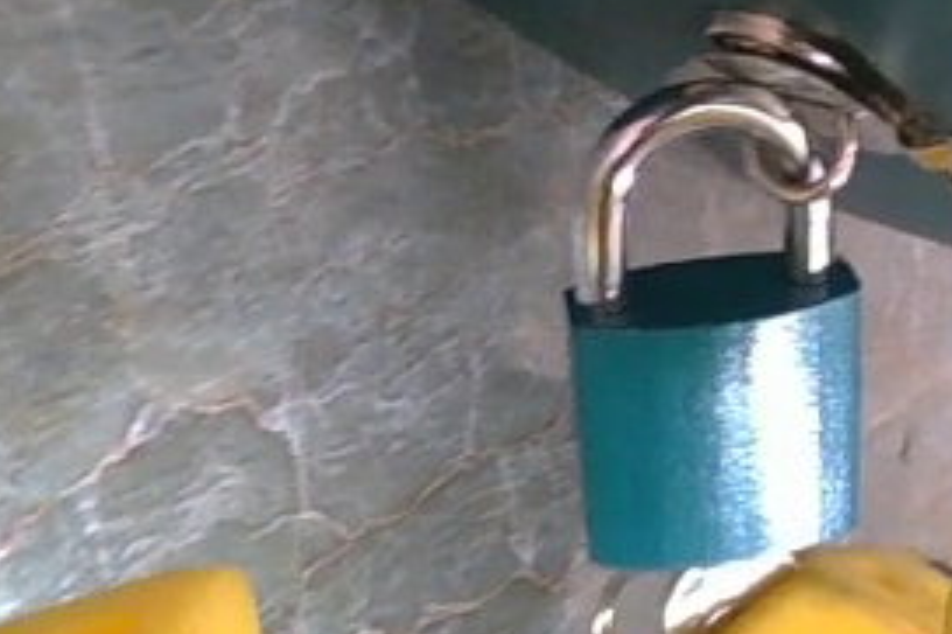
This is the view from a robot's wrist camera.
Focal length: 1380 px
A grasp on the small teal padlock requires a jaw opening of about 0.024 m.
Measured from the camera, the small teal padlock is 0.112 m away.
